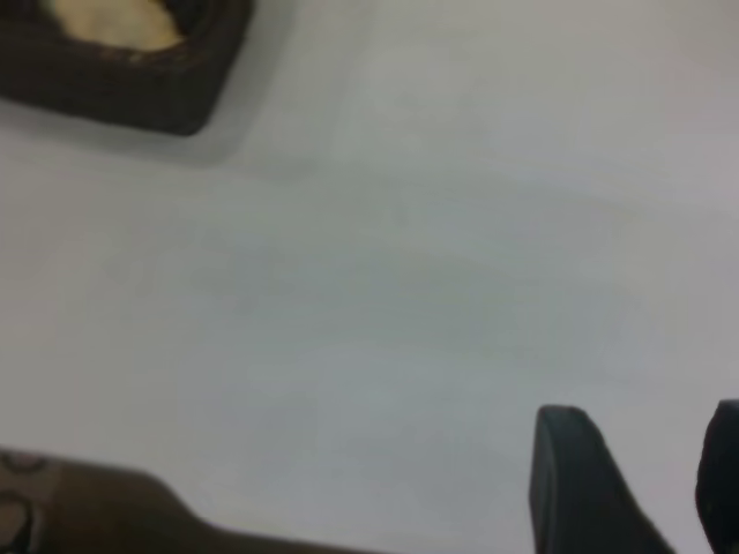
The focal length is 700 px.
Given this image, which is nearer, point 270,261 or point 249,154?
point 270,261

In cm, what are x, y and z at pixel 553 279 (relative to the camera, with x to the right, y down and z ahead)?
(12.7, -0.2, 47.1)

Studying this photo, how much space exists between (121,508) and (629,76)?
1.546ft

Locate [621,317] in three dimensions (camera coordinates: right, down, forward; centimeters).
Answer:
(16.8, 2.3, 45.9)

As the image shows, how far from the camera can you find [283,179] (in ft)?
1.66

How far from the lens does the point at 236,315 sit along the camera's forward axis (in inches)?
18.10

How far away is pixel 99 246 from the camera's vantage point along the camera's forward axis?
48.2cm

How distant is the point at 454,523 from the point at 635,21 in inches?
16.61

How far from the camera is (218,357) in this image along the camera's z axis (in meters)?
0.45

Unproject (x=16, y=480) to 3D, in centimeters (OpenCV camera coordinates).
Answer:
(-20.3, 11.6, 41.6)

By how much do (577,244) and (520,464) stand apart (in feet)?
0.52

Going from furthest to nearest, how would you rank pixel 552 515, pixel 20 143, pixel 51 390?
pixel 20 143 → pixel 51 390 → pixel 552 515

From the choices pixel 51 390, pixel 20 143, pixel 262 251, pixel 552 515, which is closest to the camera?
pixel 552 515

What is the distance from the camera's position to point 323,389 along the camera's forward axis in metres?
0.44

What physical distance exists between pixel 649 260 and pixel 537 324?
9.3 centimetres

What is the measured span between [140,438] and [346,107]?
0.918ft

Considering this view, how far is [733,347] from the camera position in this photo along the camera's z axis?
450 mm

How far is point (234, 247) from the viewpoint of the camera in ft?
1.58

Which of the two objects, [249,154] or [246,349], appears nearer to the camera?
[246,349]

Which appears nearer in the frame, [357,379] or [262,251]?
[357,379]

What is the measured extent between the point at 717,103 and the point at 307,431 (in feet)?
1.29

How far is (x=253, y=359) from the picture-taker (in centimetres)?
44.6

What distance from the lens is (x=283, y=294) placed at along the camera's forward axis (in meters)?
0.47
